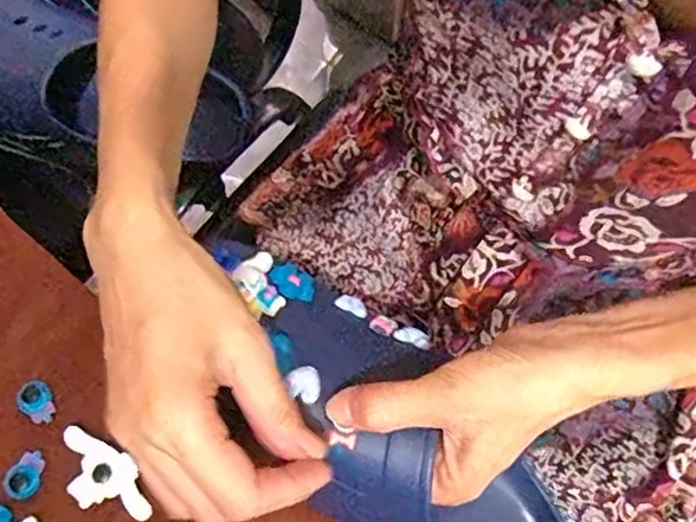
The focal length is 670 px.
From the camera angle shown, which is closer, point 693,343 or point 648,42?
point 648,42

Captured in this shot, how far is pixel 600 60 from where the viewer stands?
0.893 feet

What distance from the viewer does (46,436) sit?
37.8cm

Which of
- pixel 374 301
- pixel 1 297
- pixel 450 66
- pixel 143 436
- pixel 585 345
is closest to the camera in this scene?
pixel 143 436

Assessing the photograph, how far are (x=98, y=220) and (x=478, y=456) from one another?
0.632ft

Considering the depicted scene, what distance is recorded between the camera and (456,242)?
43.2 centimetres

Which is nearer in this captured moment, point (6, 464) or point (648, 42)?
point (648, 42)

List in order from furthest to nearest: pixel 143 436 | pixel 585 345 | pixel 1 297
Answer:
pixel 1 297 → pixel 585 345 → pixel 143 436

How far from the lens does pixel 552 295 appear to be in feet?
1.337

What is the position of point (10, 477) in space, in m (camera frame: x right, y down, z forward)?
(-0.186, 0.120, 0.359)

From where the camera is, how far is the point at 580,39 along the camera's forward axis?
0.276 meters

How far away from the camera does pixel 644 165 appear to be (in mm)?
275

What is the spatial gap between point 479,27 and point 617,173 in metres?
0.091

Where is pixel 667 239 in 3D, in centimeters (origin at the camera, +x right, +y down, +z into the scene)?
(14.0, -0.9, 29.7)

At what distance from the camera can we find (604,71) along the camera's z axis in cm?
27.3

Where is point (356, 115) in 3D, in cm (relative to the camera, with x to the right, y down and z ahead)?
(0.7, -11.0, 51.0)

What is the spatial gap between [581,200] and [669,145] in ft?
0.186

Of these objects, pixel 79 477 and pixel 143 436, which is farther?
pixel 79 477

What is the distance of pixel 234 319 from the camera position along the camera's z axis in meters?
0.264

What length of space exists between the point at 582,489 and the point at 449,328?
5.64 inches

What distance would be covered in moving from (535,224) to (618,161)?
7.2 centimetres

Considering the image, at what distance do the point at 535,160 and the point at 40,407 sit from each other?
30.3 centimetres

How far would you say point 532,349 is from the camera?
29.7cm
